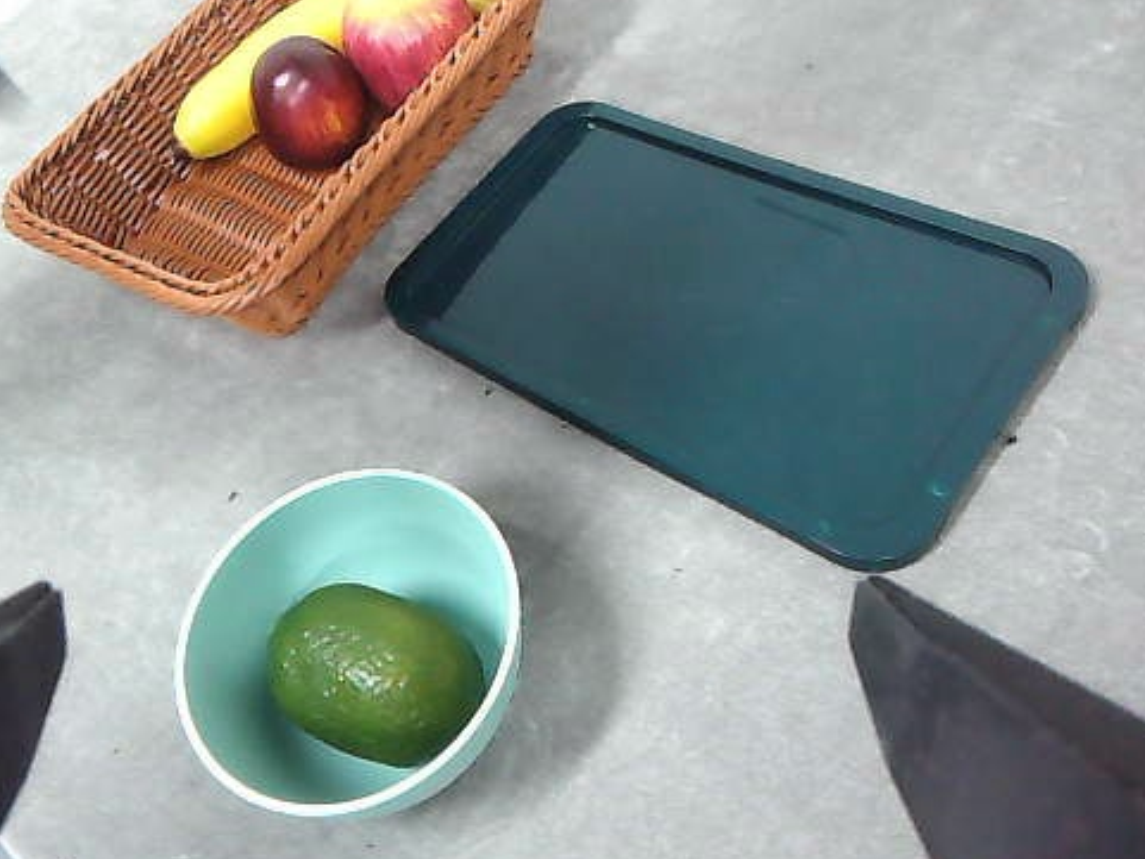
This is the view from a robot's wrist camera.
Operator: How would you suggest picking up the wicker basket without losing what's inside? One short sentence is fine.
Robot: Grip it firmly by the rim and keep it level so the fruit doesn't roll out.
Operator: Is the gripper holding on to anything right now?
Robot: No, it's empty
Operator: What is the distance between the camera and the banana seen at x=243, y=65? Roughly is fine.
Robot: 0.58 metres.
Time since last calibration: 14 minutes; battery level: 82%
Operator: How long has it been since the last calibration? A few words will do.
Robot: 14 minutes
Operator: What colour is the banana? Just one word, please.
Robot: Yellow
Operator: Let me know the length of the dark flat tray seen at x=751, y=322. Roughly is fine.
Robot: 0.27 metres.
